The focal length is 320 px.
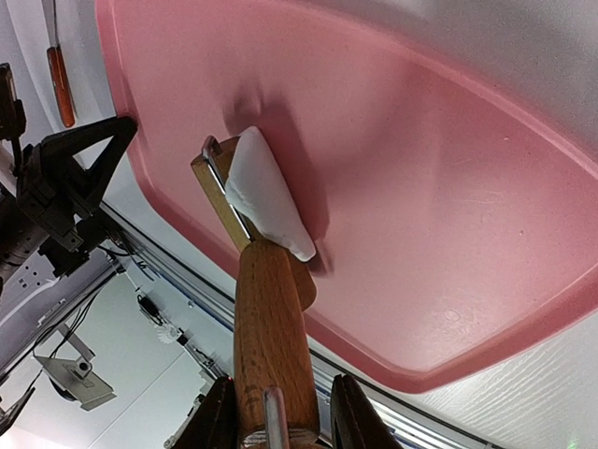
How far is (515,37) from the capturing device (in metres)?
0.063

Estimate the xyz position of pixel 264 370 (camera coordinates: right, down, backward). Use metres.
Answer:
(-0.008, 0.042, -0.086)

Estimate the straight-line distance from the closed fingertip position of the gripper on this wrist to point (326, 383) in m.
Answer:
0.249

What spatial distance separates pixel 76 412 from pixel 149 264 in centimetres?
156.0

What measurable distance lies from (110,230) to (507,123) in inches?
24.32

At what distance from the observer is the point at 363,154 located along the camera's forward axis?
0.124m

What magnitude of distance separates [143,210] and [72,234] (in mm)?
170

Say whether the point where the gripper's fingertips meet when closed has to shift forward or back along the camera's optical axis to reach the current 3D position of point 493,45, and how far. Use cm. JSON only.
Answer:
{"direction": "back", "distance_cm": 2.5}

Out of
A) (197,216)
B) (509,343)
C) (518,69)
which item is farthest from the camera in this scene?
(197,216)

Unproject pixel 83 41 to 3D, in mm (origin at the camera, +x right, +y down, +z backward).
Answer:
(-190, -167, -218)

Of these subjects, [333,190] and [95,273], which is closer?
[333,190]

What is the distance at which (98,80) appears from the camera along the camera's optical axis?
24.3 cm

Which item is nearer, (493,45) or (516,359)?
(493,45)

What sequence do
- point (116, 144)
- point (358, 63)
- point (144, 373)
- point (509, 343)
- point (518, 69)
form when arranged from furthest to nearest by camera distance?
point (144, 373) > point (116, 144) > point (509, 343) > point (358, 63) > point (518, 69)

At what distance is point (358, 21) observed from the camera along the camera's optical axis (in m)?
0.090

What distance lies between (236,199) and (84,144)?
0.534ft

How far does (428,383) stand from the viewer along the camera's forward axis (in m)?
0.194

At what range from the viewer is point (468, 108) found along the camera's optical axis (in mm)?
86

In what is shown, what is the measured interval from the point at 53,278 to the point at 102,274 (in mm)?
370

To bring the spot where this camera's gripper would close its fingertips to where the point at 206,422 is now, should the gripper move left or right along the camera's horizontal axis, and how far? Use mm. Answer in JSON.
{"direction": "left", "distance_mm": 22}

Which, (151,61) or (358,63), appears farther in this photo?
(151,61)

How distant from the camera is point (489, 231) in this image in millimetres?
107

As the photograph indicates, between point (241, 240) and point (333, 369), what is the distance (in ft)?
0.686

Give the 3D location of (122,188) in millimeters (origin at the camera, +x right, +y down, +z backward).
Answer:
(-222, -48, -383)

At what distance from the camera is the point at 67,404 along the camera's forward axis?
1.248 m

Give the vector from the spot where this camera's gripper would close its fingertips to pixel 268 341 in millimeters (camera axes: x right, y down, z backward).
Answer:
(-9, -16, 0)

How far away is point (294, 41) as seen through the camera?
10.9 cm
